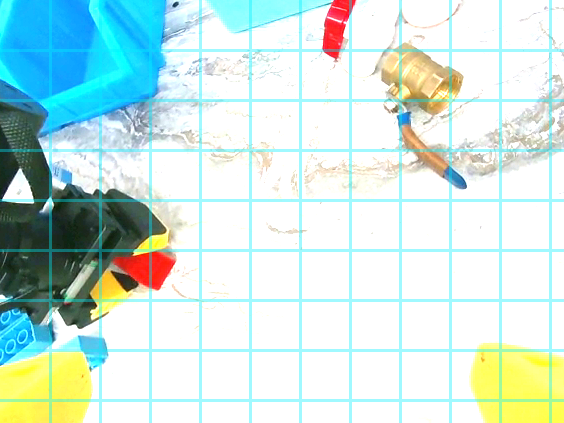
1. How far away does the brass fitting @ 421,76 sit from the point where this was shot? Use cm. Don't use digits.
thirty-one centimetres
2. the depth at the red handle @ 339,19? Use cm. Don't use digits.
thirty-five centimetres
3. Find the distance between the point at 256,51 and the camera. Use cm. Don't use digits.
forty-four centimetres
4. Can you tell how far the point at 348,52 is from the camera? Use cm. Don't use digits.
thirty-four centimetres
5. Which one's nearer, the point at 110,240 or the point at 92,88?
the point at 110,240
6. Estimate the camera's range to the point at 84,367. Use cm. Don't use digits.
nine centimetres
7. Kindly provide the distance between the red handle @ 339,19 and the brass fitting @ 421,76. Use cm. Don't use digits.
ten centimetres
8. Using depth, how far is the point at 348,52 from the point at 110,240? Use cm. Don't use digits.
twenty-five centimetres
